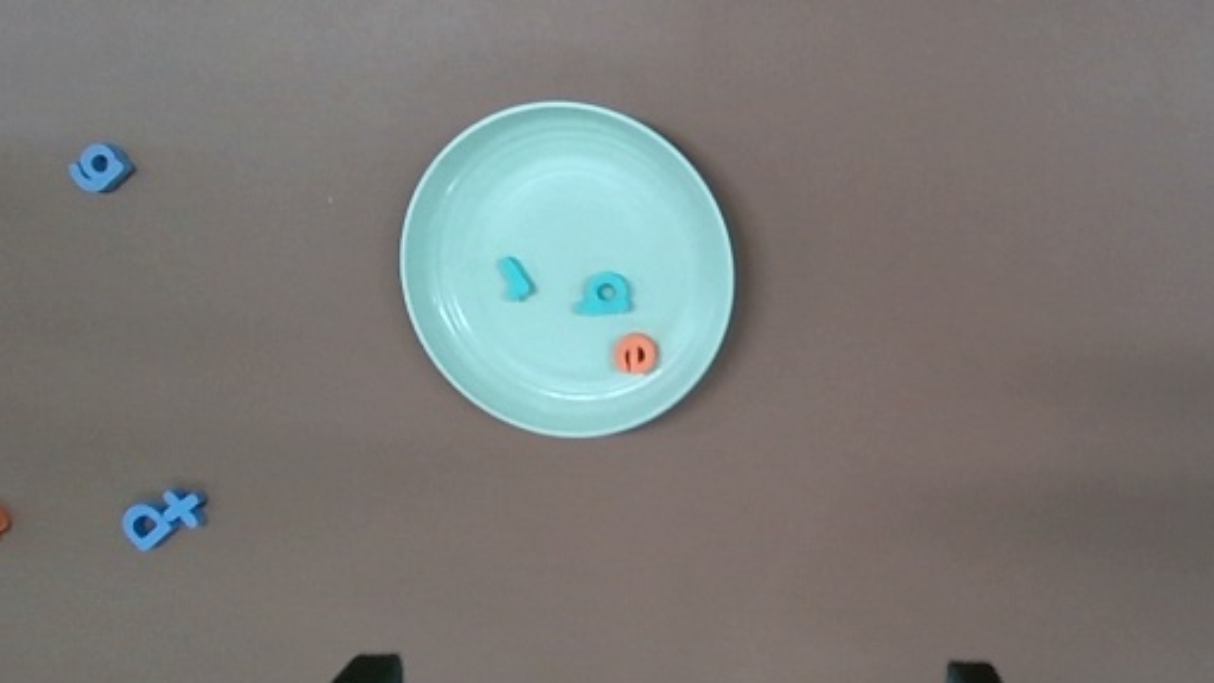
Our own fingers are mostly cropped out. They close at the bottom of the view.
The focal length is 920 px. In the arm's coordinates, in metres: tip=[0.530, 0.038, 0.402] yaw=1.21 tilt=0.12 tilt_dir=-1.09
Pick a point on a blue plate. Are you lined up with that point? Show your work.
Blue plate: at (565, 236)
Going straight down, the gripper lands at: (775, 305)
Error right in the image ~ -0.126 m
Error up in the image ~ 0.043 m
Image right, in the arm's axes = (cos(yaw), sin(yaw)) = (cos(1.21), sin(1.21)) = (0.353, 0.936)
Image up, in the arm's axes = (-sin(yaw), cos(yaw)) = (-0.936, 0.353)
Move = error right * image right + error up * image up = -0.126 * (0.353, 0.936) + 0.043 * (-0.936, 0.353) = (-0.085, -0.103) m
New position = tip + move = (0.530, 0.038) + (-0.085, -0.103) = (0.445, -0.065) m
Distance to move = sqrt((-0.085)**2 + (-0.103)**2) = 0.134 m
Lined up (within 0.02 m)? 0.134 >= 0.02, so no
